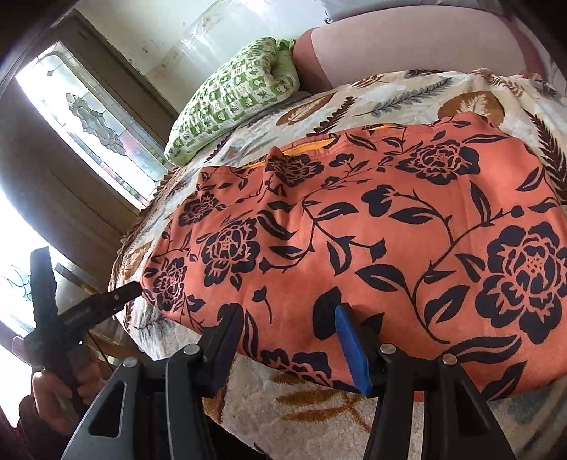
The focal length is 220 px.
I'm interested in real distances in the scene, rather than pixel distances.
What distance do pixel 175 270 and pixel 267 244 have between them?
0.493ft

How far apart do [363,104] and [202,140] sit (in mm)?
515

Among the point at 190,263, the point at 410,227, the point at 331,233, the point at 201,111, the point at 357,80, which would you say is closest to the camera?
the point at 410,227

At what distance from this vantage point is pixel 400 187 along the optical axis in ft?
0.474

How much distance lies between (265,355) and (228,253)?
104 millimetres

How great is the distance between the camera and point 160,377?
62 millimetres

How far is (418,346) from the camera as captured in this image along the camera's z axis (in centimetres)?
9.3

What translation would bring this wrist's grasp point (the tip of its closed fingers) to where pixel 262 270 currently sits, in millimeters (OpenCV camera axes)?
(-21, -20, 41)

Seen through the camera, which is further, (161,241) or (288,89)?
(288,89)

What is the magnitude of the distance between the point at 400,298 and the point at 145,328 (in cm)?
36.2

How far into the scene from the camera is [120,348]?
22.88 inches

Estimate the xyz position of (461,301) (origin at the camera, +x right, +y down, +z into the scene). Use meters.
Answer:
(0.098, 0.029, 0.092)

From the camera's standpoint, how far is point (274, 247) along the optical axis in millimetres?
178

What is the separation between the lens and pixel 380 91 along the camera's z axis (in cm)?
33.4

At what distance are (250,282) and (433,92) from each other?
435 mm

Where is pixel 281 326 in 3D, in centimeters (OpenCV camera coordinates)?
(-0.4, 5.1, 13.8)

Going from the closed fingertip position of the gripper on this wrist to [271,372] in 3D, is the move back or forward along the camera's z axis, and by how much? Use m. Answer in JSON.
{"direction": "forward", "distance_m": 0.023}

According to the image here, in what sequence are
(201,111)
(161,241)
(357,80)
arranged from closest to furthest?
(161,241) → (357,80) → (201,111)

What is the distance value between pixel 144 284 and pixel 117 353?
57.6 centimetres

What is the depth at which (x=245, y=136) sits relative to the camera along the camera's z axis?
0.514 m

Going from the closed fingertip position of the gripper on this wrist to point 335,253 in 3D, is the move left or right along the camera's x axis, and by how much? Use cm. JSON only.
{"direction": "right", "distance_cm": 3.2}

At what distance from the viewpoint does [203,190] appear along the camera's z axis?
1.132 ft

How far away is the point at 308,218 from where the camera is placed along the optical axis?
0.563 ft

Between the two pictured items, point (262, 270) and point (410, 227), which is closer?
point (410, 227)

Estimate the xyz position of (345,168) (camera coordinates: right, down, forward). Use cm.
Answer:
(6.4, -9.0, 22.4)

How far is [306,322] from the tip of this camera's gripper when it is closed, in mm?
14

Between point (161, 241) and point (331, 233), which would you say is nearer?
point (331, 233)
